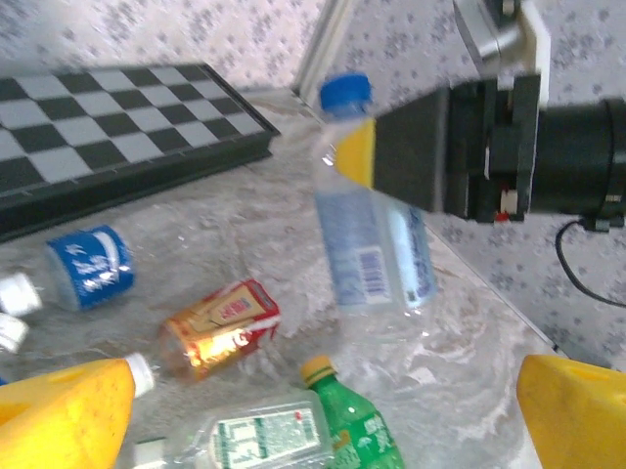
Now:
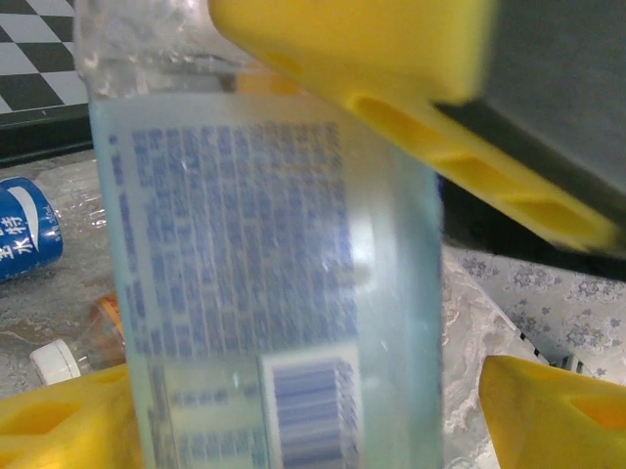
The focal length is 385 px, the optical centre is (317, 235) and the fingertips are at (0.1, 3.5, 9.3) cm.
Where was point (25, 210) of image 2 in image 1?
[108, 250]
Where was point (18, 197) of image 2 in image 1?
[102, 240]
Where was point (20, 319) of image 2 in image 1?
[103, 338]
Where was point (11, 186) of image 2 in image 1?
[96, 231]
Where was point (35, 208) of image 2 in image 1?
[115, 248]
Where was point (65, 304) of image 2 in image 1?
[136, 326]
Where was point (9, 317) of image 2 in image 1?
[95, 336]
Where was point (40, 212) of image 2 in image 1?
[118, 251]
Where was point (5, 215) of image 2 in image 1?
[93, 254]
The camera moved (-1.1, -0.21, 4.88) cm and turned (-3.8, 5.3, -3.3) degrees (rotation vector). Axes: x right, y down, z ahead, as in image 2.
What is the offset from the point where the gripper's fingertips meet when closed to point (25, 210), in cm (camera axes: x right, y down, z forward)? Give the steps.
In image 1: (108, 250)
Lens distortion: small
Without the rotation = (108, 250) rotated by (3.8, -5.3, 3.3) degrees = (59, 211)
Disparity in x = 59 − 25 = 34 px
Pixels from centre = 59 − 317 = -258 px
Depth = (focal length × move right − pixels from centre × move ahead) ÷ disparity = (385 × (-1.1) − (-258) × 4.88) ÷ 34 = (-423.5 − (-1259.04)) ÷ 34 = 835.54 ÷ 34 = 24.6 cm
Right of the camera ≈ -18.9 cm
Down from the camera ≈ -1.6 cm
From the fingertips = (right, down, depth) − fingertips = (-18.9, -1.6, 24.6) − (0.1, 3.5, 9.3) = (-19.0, -5.1, 15.3) cm
Between the fingers? no
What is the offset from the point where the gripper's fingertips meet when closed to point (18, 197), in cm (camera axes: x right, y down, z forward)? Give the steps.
In image 1: (102, 240)
Lens distortion: small
Without the rotation = (102, 240) rotated by (3.8, -5.3, 3.3) degrees = (53, 200)
Disparity in x = 53 − 18 = 35 px
Pixels from centre = 53 − 317 = -264 px
Depth = (focal length × move right − pixels from centre × move ahead) ÷ disparity = (385 × (-1.1) − (-264) × 4.88) ÷ 35 = (-423.5 − (-1288.32)) ÷ 35 = 864.82 ÷ 35 = 24.7 cm
Right of the camera ≈ -19.5 cm
Down from the camera ≈ -2.4 cm
From the fingertips = (right, down, depth) − fingertips = (-19.5, -2.4, 24.7) − (0.1, 3.5, 9.3) = (-19.6, -5.9, 15.4) cm
Between the fingers? no
